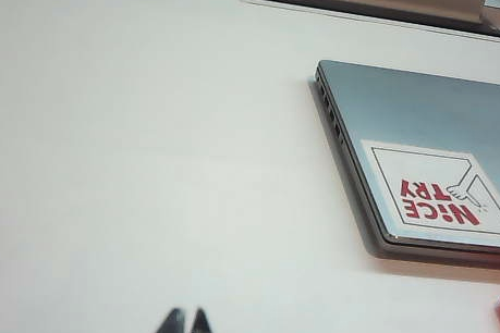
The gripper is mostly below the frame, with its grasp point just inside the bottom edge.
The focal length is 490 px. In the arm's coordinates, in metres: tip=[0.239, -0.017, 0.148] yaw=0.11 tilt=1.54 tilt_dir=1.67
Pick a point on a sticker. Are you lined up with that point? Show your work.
Sticker: pixel (440, 189)
Spot straight below the gripper: below the picture
Offset right in the picture ~ 0.170 m
Offset up in the picture ~ 0.215 m
Picture right, in the arm's axes = (cos(yaw), sin(yaw)) = (cos(0.11), sin(0.11)) = (0.994, 0.110)
Picture up, in the arm's axes = (-sin(yaw), cos(yaw)) = (-0.110, 0.994)
Move = offset right * picture right + offset up * picture up = 0.170 * (0.994, 0.110) + 0.215 * (-0.110, 0.994) = (0.145, 0.232) m
New position = tip + move = (0.239, -0.017) + (0.145, 0.232) = (0.384, 0.215) m
Distance to move = sqrt(0.145**2 + 0.232**2) = 0.274 m
Lined up (within 0.02 m)? 0.274 >= 0.02, so no
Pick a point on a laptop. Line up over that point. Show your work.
Laptop: pixel (462, 164)
Spot straight below the gripper: below the picture
Offset right in the picture ~ 0.200 m
Offset up in the picture ~ 0.251 m
Picture right, in the arm's axes = (cos(yaw), sin(yaw)) = (cos(0.11), sin(0.11)) = (0.994, 0.110)
Picture up, in the arm's axes = (-sin(yaw), cos(yaw)) = (-0.110, 0.994)
Move = offset right * picture right + offset up * picture up = 0.200 * (0.994, 0.110) + 0.251 * (-0.110, 0.994) = (0.171, 0.271) m
New position = tip + move = (0.239, -0.017) + (0.171, 0.271) = (0.410, 0.254) m
Distance to move = sqrt(0.171**2 + 0.271**2) = 0.320 m
Already lined up (within 0.02 m)? 0.320 >= 0.02, so no
